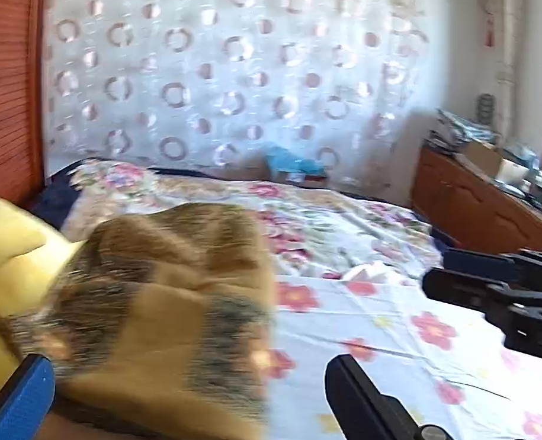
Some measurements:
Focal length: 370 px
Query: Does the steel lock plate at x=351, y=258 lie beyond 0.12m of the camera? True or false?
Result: This photo doesn't show any steel lock plate.
